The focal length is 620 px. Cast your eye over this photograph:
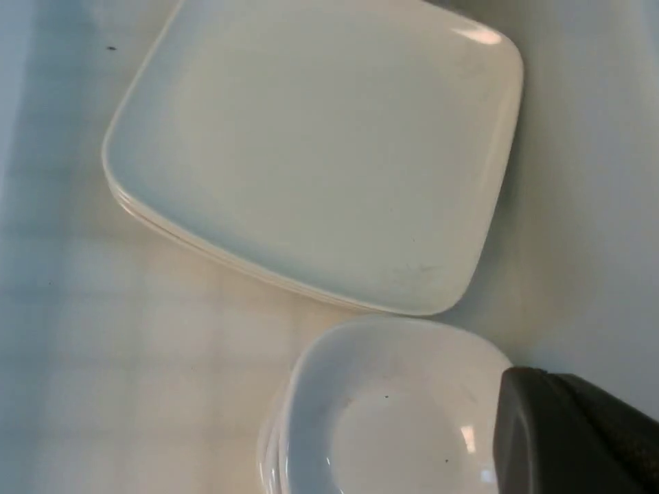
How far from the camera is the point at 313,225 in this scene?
0.378m

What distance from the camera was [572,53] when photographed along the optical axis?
38.6 centimetres

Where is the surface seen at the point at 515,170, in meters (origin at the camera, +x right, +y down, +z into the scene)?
(0.131, -0.054, 0.442)

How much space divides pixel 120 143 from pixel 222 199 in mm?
66

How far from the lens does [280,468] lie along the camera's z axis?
0.939 feet

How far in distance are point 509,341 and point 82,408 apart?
26.4cm

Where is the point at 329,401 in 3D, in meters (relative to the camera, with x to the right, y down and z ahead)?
(0.000, 0.079, 0.315)

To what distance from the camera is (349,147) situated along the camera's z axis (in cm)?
40.4

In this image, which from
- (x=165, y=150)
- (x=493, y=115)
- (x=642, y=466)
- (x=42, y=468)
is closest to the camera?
(x=642, y=466)

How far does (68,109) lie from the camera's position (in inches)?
16.22

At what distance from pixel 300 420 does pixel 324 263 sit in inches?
3.96

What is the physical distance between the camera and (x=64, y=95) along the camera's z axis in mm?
415

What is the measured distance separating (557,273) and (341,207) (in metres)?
0.140

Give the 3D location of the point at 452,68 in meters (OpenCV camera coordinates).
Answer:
(0.085, -0.124, 0.434)

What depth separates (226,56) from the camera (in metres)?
0.407

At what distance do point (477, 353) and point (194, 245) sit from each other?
0.168m

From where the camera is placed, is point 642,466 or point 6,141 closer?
point 642,466

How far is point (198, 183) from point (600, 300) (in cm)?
24.0

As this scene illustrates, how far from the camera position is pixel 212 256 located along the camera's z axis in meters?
0.359

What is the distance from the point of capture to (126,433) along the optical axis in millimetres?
339

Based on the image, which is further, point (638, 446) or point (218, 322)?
point (218, 322)

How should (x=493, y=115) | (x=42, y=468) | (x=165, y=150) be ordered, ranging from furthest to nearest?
(x=493, y=115) > (x=165, y=150) > (x=42, y=468)

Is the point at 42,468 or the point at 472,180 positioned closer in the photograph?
the point at 42,468
